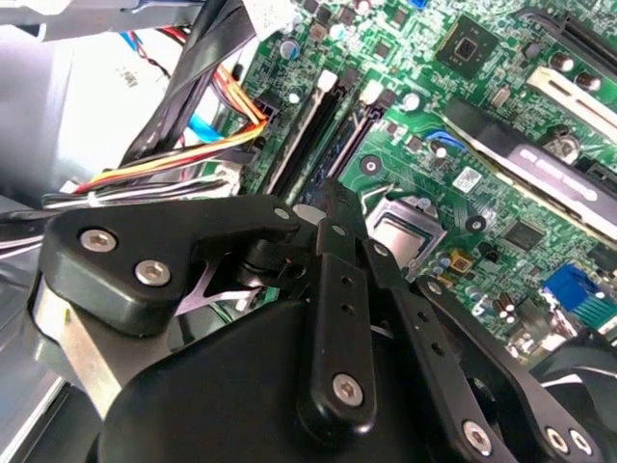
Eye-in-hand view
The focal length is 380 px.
* **sensor-to-pixel (94, 314) distance:** 0.073 m.
* **depth at pixel (277, 78):** 0.188 m.
* **pixel (441, 366) vs pixel (64, 104) nearer:** Pixel (441, 366).
* **depth to pixel (516, 396):** 0.091 m.
* **sensor-to-pixel (572, 215) distance:** 0.146 m.
* **pixel (535, 165) z distance from camera:** 0.134 m.
